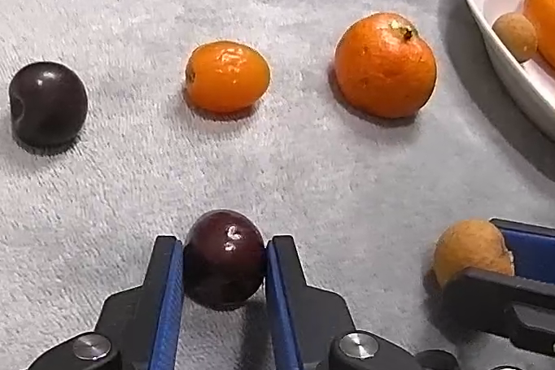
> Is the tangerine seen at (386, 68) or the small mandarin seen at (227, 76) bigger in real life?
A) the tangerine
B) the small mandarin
A
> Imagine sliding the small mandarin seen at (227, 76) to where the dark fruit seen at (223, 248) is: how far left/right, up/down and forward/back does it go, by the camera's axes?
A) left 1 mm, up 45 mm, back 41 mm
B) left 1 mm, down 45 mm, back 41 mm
B
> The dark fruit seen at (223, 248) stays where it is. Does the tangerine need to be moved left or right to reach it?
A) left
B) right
A
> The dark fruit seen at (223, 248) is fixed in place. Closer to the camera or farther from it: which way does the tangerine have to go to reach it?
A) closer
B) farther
A
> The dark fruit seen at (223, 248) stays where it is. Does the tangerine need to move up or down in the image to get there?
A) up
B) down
B
